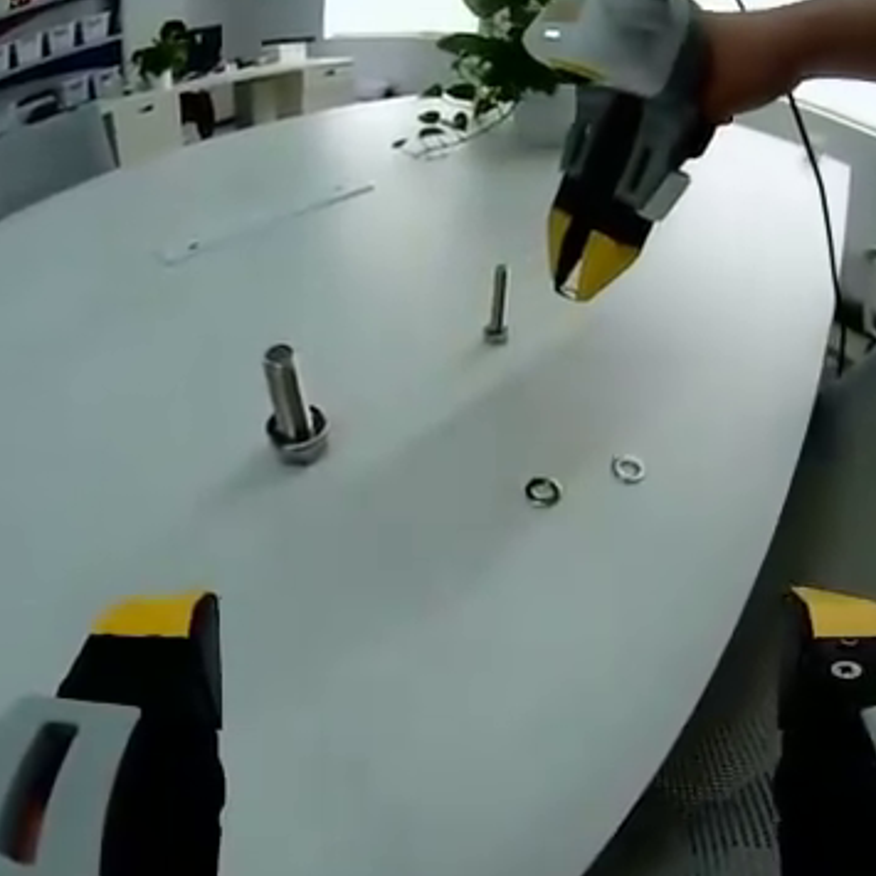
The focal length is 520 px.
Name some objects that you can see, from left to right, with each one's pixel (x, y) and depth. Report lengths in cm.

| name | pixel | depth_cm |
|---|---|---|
| white storage bin | [104, 82] | 265.8 |
| green potted plant | [161, 62] | 201.2 |

